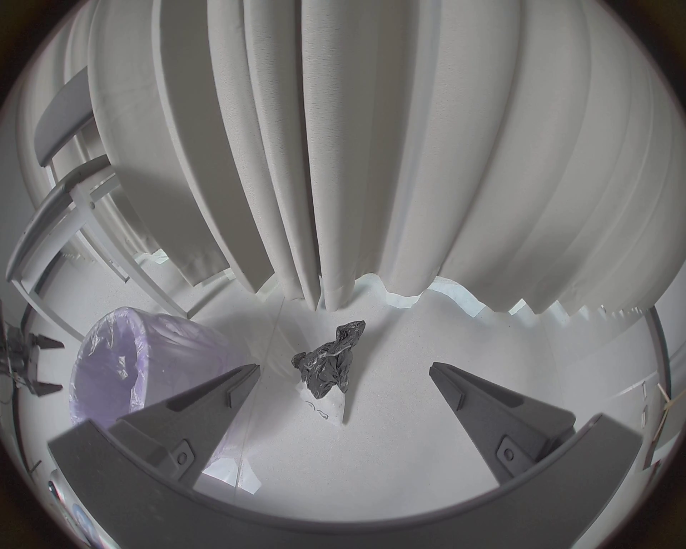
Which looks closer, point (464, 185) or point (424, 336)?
point (464, 185)

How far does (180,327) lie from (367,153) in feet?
1.180

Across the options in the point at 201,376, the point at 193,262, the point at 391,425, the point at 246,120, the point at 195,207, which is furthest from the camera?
the point at 193,262

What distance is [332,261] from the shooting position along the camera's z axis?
0.297 meters

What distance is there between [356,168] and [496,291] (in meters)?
0.408

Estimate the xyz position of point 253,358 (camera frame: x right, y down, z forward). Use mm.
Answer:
(-201, 188, 372)

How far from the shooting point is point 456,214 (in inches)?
10.56

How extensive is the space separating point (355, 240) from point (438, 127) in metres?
0.212

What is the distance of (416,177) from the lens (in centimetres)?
23.5

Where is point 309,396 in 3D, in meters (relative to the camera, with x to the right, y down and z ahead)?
(-0.064, 0.237, 0.317)

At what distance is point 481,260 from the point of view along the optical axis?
344 mm

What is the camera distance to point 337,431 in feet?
0.907

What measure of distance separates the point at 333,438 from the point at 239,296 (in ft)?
1.338

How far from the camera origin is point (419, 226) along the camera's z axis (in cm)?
29.0

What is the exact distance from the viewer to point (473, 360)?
13.42 inches

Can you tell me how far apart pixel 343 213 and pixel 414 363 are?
33.1cm

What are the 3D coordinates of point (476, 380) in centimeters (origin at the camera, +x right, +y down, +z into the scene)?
(5.6, 4.4, 6.0)

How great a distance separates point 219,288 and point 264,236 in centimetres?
32.2

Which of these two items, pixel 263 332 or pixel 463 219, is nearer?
pixel 463 219

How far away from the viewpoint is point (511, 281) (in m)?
0.313

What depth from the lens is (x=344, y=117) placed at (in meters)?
0.151

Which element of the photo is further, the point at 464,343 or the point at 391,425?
the point at 464,343

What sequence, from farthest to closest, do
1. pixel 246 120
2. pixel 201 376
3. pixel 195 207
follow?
pixel 195 207, pixel 201 376, pixel 246 120
